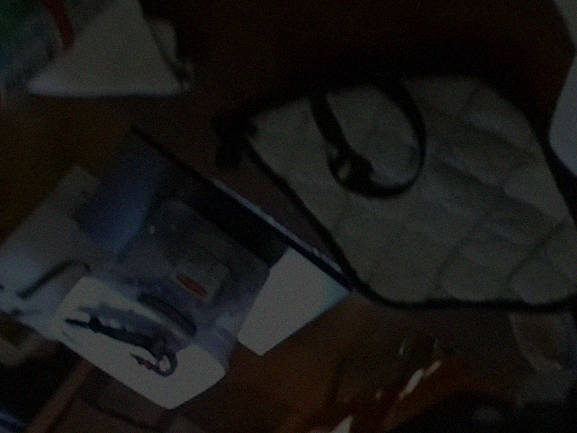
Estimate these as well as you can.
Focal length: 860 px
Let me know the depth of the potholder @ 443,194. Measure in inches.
16.1 in
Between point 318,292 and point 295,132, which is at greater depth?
point 318,292
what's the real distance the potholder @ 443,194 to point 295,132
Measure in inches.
3.1 in
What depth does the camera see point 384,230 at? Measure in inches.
17.8 in
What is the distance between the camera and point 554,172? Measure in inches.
14.2 in
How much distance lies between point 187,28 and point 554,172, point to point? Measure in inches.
7.7 in
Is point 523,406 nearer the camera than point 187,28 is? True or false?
true
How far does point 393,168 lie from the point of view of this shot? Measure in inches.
16.2 in
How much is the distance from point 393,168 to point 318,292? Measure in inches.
62.0 in
